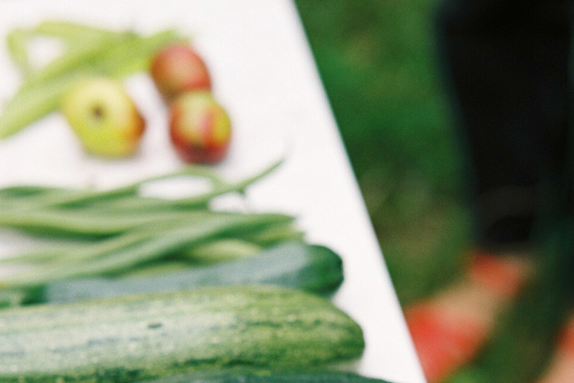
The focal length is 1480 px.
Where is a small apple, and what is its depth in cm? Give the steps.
Location: (104, 117)
Opposite edges: (75, 84), (133, 151)
Apparent size = √((133 - 75)² + (151 - 84)²) = 89 px
Real size ≈ 5.0 cm
Depth = focal length × real size / apparent size = 1480 × 5.0 / 89 = 83.1 cm
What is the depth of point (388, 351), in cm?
74.5
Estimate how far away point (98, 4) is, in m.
0.944
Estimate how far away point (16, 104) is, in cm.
85.9
